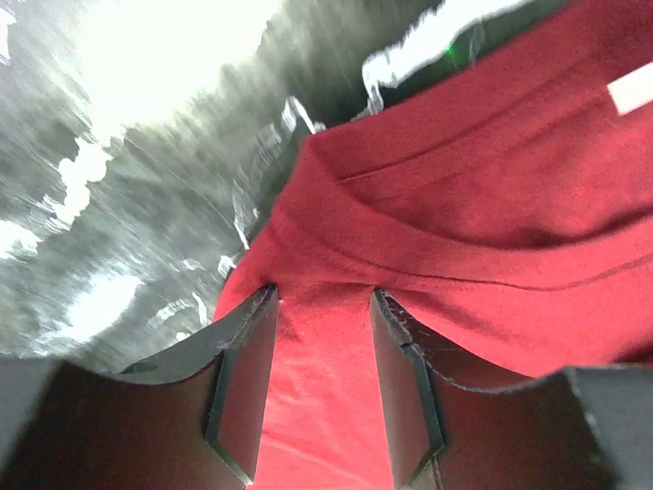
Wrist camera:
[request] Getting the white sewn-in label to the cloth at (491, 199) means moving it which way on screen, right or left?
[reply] left
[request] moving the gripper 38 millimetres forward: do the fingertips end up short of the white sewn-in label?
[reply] no
